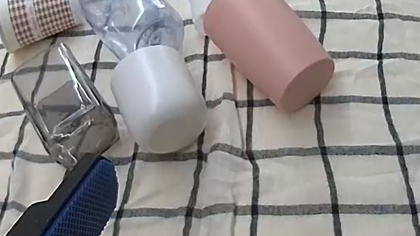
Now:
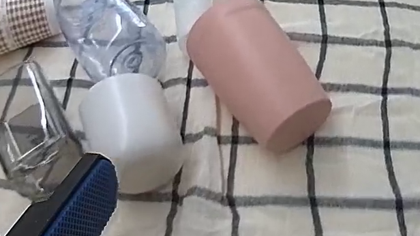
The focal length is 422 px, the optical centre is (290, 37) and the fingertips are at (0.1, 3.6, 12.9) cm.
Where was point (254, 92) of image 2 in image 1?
[266, 58]
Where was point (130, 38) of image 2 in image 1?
[150, 22]
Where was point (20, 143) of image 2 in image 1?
[50, 121]
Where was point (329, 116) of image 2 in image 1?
[332, 79]
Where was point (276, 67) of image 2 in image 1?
[284, 36]
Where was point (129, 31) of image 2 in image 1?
[149, 15]
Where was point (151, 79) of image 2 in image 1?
[175, 51]
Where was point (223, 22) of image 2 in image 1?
[235, 1]
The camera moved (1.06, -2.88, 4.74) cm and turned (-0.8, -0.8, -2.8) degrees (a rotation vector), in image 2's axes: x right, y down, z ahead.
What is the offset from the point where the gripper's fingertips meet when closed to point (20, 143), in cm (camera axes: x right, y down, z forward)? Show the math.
In image 1: (50, 121)
Lens distortion: too large to triangulate
Depth ≈ 25.1 cm
Right of the camera ≈ -19.4 cm
Down from the camera ≈ 7.6 cm
From the fingertips = (right, down, depth) - fingertips = (-19.4, 7.6, 25.1) - (0.1, 3.6, 12.9) = (-19.5, 4.0, 12.2) cm
Between the fingers? no
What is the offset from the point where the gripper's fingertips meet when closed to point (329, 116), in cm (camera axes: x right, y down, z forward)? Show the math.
In image 1: (332, 79)
Lens distortion: small
With the camera's turn undone = (332, 79) rotated by (0.8, 0.8, 2.8) degrees = (336, 75)
Shift in y = 75 - 116 = -41 px
Pixels from centre = 75 - 37 = 38 px
Depth = (focal length * move down - pixels from centre * move ahead) / shift = (422 * (-2.88) - 38 * 4.74) / (-41) = (-1215.36 - 180.12) / (-41) = -1395.48 / (-41) = 34.0 cm
Right of the camera ≈ 3.3 cm
Down from the camera ≈ 6.5 cm
From the fingertips = (right, down, depth) - fingertips = (3.3, 6.5, 34.0) - (0.1, 3.6, 12.9) = (3.2, 2.9, 21.1) cm
Between the fingers? no
